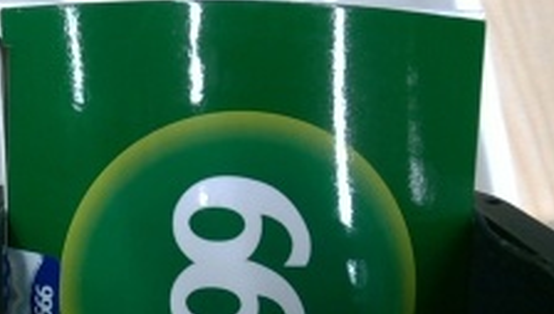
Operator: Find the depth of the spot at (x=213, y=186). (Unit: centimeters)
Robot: 6.9 centimeters
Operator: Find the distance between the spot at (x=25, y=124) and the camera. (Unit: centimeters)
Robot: 6.8 centimeters
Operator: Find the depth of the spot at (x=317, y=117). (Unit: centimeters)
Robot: 7.2 centimeters
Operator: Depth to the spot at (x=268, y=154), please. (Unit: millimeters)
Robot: 70 millimeters
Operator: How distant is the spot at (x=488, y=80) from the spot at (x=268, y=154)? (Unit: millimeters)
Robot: 295 millimeters
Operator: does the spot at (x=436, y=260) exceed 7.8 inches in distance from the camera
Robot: No
